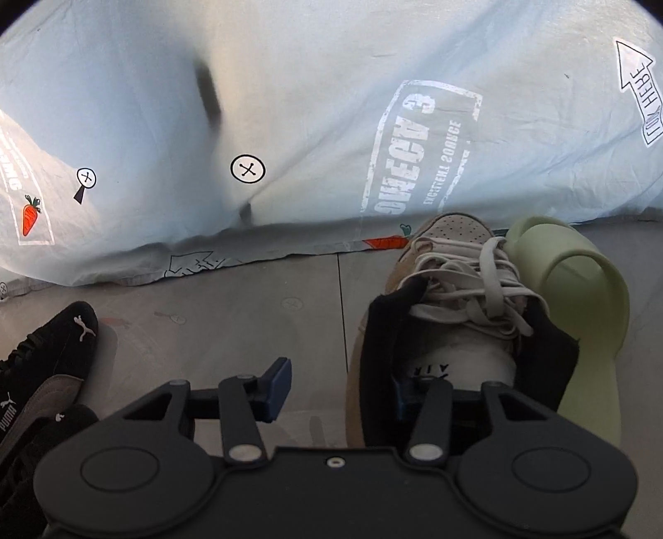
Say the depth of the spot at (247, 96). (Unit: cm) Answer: 19.9
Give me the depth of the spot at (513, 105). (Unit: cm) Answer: 20.1
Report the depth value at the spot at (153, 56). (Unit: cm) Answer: 15.3
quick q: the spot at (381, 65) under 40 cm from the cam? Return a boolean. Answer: True
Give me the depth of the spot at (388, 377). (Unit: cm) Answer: 11.4
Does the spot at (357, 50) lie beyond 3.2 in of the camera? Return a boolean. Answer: True
